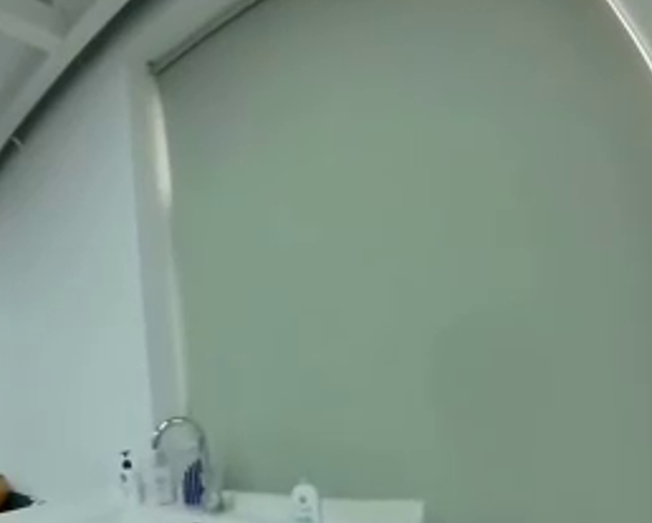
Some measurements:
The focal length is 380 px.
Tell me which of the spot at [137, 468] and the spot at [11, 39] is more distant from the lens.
the spot at [11, 39]
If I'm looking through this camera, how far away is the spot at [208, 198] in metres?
1.35 m
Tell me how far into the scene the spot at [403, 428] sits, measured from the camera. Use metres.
0.94 m
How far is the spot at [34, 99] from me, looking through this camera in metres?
1.64 m
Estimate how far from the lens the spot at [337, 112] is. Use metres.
1.25 m
